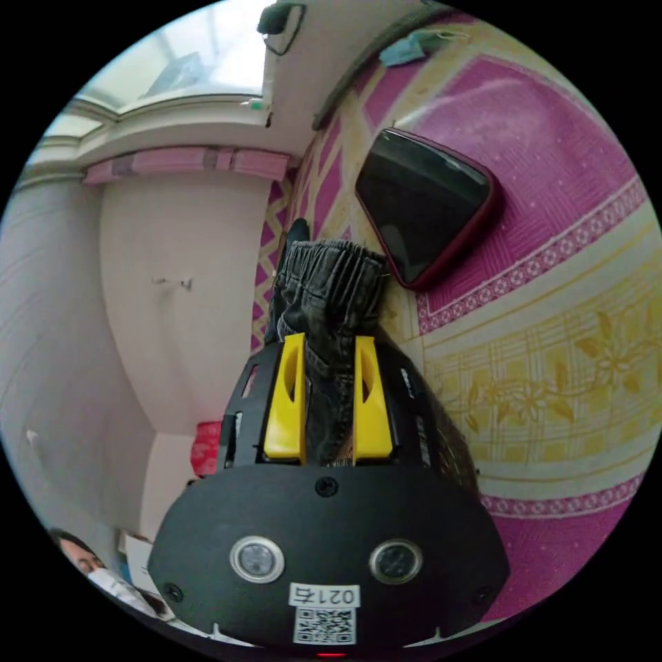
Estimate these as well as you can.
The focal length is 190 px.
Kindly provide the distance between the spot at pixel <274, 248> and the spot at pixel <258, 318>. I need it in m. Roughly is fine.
approximately 1.0 m
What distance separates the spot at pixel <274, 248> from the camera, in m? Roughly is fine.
approximately 2.2 m
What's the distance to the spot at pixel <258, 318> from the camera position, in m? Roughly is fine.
approximately 2.6 m
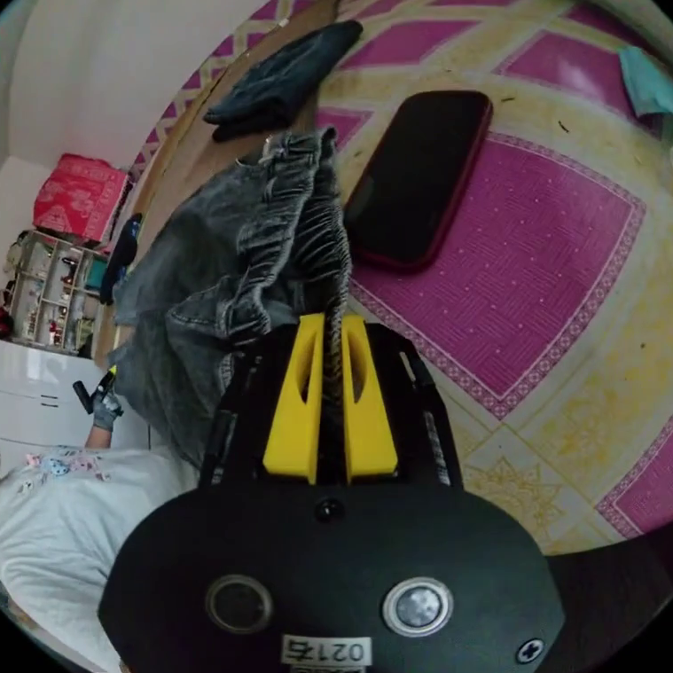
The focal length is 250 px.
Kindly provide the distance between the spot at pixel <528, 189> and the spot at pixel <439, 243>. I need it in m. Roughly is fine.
approximately 0.1 m
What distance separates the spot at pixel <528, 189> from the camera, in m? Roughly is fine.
approximately 0.2 m
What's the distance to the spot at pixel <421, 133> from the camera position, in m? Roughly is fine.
approximately 0.2 m
